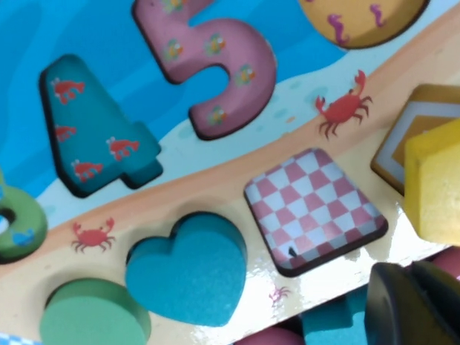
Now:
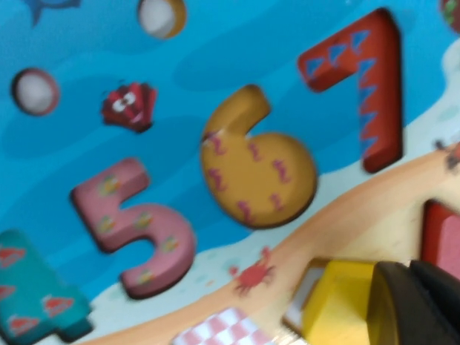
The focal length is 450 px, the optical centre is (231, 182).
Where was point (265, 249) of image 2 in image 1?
[360, 75]
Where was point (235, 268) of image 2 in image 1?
[322, 101]
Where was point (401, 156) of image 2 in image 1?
out of view
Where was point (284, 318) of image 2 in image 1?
[374, 163]
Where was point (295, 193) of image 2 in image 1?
[402, 0]
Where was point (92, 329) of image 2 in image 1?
[160, 172]
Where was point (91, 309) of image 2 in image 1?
[160, 150]
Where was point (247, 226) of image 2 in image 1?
[339, 46]
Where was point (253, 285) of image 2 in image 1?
[342, 120]
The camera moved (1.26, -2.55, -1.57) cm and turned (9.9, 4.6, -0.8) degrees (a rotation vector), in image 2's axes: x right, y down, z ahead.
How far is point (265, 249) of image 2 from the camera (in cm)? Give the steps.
Same point in image 1: (360, 75)
Lens distortion: small
Corrected for the turn = (360, 75) rotated by (-9.9, -4.6, 0.8) degrees = (320, 157)
Disparity in y = 157 - 249 = -92 px
Pixels from centre = 157 - 182 = -25 px
Depth = (focal length * move down - pixels from centre * move ahead) / disparity = (450 * (-2.55) - (-25) * (-1.57)) / (-92) = (-1147.5 - 39.25) / (-92) = -1186.75 / (-92) = 12.9 cm
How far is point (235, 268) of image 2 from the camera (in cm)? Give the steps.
Same point in image 1: (322, 101)
Lens distortion: small
Corrected for the turn = (322, 101) rotated by (-9.9, -4.6, 0.8) degrees = (284, 181)
Disparity in y = 181 - 268 = -87 px
Pixels from centre = 181 - 182 = -1 px
Depth = (focal length * move down - pixels from centre * move ahead) / disparity = (450 * (-2.55) - (-1) * (-1.57)) / (-87) = (-1147.5 - 1.57) / (-87) = -1149.07 / (-87) = 13.2 cm
